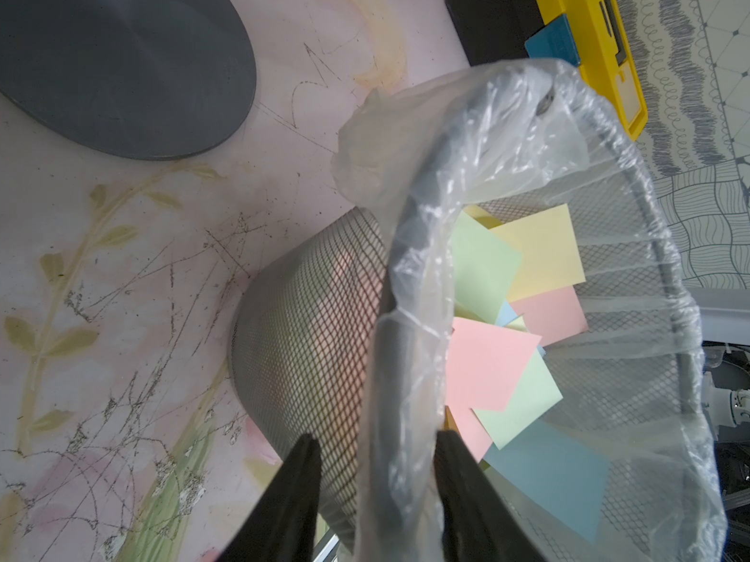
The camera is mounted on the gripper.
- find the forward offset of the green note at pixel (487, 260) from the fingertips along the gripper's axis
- The forward distance from the fingertips along the approach axis to the green note at pixel (487, 260) is 4.6in.
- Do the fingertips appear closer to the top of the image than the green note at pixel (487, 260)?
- Nope.
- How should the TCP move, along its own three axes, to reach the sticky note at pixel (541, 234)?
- The end effector reaches the sticky note at pixel (541, 234) with its fingertips after moving 4.1in right, 0.5in up and 5.2in forward.
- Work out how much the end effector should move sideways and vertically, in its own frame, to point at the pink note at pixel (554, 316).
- Aligning the claw with the pink note at pixel (554, 316) in the gripper frame takes 5.0in right and 1.8in down.
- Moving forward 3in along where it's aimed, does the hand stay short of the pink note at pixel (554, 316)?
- yep
